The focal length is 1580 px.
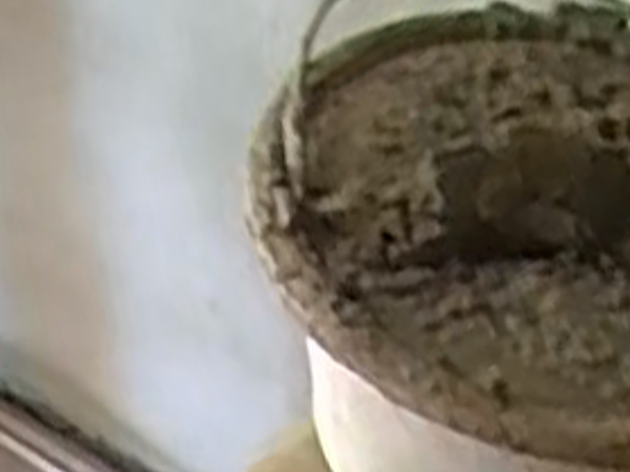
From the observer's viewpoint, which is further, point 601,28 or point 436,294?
point 601,28

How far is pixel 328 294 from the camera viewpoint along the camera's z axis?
0.589 meters

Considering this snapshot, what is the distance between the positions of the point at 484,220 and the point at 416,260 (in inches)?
1.19

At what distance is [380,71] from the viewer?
705 millimetres

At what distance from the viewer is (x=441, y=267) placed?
0.610m

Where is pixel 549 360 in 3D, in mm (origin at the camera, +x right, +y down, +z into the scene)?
(86, 46, 586)

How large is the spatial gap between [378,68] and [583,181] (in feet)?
0.426

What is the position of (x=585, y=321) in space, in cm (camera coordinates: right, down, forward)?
(10.1, 3.2, 59.5)

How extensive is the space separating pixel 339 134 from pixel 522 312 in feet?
0.413

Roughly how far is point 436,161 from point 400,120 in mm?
85

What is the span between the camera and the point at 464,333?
0.595 metres

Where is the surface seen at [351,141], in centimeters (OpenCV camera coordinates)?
(1.5, -4.1, 67.8)

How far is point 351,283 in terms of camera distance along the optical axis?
1.951 ft

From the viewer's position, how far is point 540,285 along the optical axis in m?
0.605

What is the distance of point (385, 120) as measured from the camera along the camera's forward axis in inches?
26.87

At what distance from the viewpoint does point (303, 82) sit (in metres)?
0.679

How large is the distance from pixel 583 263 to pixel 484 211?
0.147ft

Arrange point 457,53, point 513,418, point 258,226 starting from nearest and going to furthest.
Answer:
point 513,418 < point 258,226 < point 457,53

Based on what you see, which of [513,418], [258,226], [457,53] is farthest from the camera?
[457,53]

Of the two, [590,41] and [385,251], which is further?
[590,41]

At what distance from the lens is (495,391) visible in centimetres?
55.7

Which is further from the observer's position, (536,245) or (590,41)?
(590,41)
